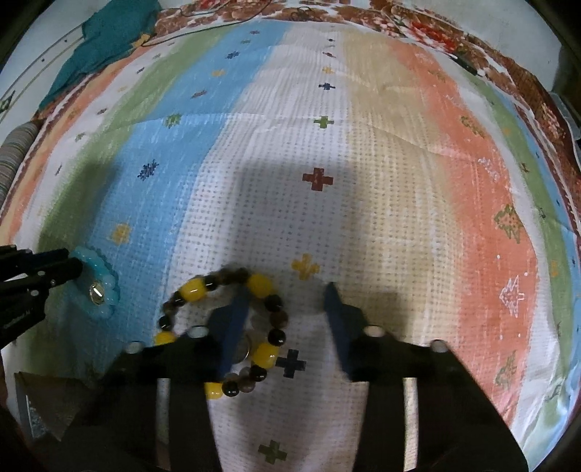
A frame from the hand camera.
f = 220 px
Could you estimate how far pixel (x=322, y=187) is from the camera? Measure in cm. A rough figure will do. about 14cm
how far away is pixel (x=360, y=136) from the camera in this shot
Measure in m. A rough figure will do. about 0.16m
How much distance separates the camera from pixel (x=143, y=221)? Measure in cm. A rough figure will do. about 14cm
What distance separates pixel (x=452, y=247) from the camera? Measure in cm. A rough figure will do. about 13cm
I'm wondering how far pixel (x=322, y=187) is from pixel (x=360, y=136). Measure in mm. about 62mm
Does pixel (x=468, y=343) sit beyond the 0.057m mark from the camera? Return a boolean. true
